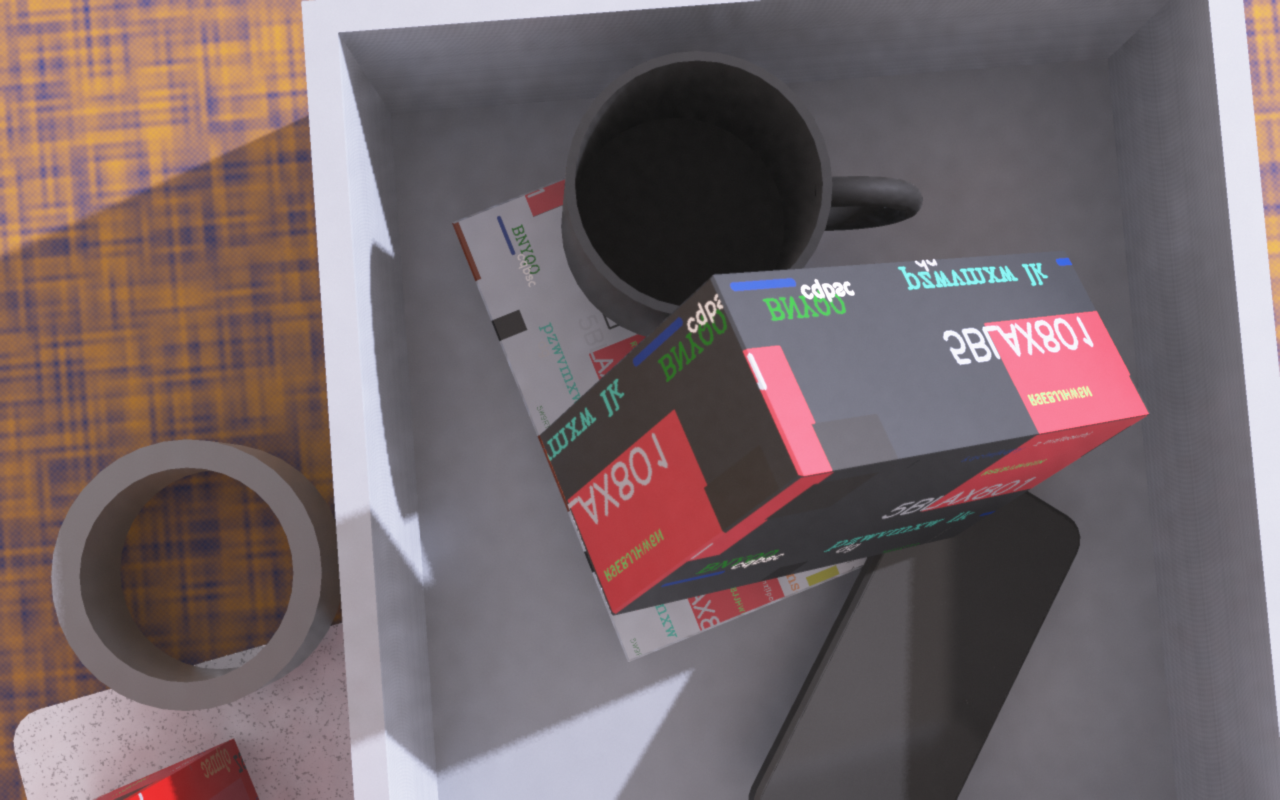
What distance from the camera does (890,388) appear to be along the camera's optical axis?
482 mm

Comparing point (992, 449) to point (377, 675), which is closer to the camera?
point (992, 449)

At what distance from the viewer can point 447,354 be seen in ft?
2.184

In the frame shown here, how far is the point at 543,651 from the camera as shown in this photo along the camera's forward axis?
0.659 meters

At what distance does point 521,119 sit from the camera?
671mm

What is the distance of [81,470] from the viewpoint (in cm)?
66.8

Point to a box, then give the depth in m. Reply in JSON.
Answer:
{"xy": [833, 419], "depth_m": 0.463}

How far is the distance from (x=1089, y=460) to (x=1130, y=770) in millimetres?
118

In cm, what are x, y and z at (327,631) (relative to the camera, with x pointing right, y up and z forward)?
(-11.9, -8.8, 66.2)

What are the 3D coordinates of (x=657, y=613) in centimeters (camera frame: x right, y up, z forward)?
(0.6, -7.7, 62.2)

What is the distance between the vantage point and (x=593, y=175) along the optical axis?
0.623 m

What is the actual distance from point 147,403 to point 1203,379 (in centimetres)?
39.0

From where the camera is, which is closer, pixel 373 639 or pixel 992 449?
pixel 992 449

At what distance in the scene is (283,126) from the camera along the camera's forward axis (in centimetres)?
67.6

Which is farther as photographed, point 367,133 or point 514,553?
point 514,553

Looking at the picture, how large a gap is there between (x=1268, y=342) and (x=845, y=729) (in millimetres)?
195

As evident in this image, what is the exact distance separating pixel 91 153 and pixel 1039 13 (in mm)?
361

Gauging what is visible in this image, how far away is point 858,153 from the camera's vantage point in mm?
670
